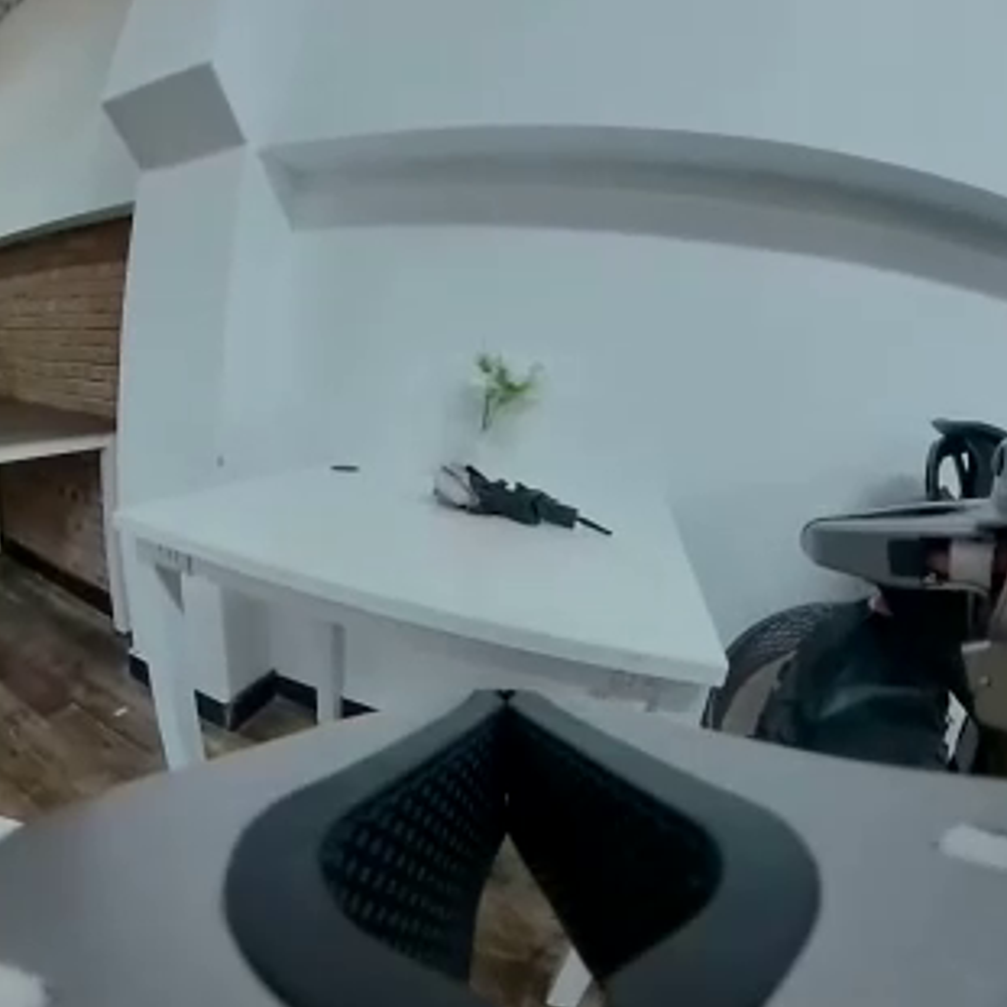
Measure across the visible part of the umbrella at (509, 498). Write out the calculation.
Physical span: about 28.5 cm
Endpoints: (434, 480), (595, 520)
Span in pixels = sqrt((595 - 434)^2 + (520 - 480)^2) = 166 px
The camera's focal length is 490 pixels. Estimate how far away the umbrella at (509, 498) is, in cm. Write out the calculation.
Distance from the camera = focal length * physical span / span in pixels = 490 * 28.5 / 166 = 84.1 cm
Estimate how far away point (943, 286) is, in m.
0.791
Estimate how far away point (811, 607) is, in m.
0.812
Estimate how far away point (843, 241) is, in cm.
84.0
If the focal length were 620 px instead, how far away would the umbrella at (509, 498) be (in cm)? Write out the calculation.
Distance from the camera = focal length * physical span / span in pixels = 620 * 28.5 / 166 = 106.4 cm
